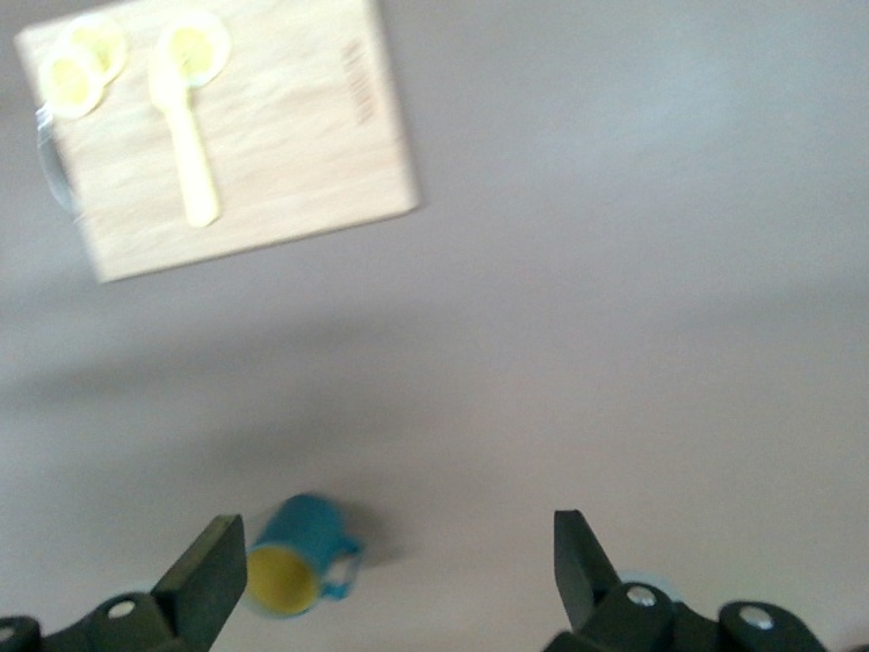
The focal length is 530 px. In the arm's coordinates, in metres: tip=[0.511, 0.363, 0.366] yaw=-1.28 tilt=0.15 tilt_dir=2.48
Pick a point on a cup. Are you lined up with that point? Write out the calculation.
Cup: at (303, 539)
Spot straight below the gripper: (466, 315)
Error right in the image ~ -0.155 m
Error up in the image ~ -0.210 m
Image right, in the arm's axes = (cos(yaw), sin(yaw)) = (cos(-1.28), sin(-1.28)) = (0.287, -0.958)
Image up, in the arm's axes = (-sin(yaw), cos(yaw)) = (0.958, 0.287)
Move = error right * image right + error up * image up = -0.155 * (0.287, -0.958) + (-0.210) * (0.958, 0.287) = (-0.246, 0.088) m
Goal = tip + move = (0.511, 0.363) + (-0.246, 0.088) = (0.265, 0.451) m
Distance to move = sqrt((-0.246)**2 + 0.088**2) = 0.261 m
Lined up (within 0.02 m)? 0.261 >= 0.02, so no
